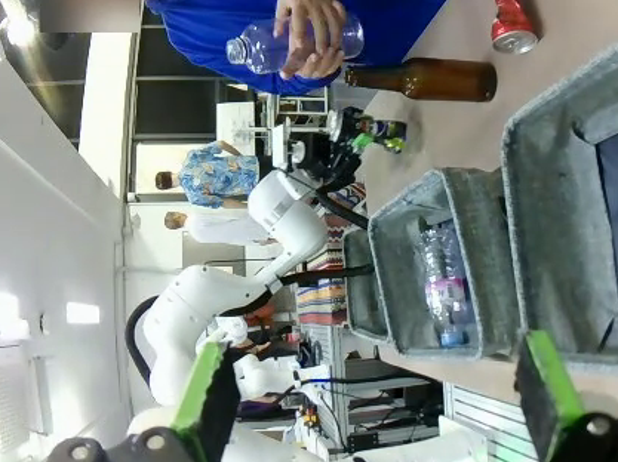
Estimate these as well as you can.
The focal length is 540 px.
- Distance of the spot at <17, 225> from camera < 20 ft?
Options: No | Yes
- Yes
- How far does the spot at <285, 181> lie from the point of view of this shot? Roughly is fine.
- 3 ft.
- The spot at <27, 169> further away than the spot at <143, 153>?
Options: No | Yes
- No
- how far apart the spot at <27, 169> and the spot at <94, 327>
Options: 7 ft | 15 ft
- 7 ft
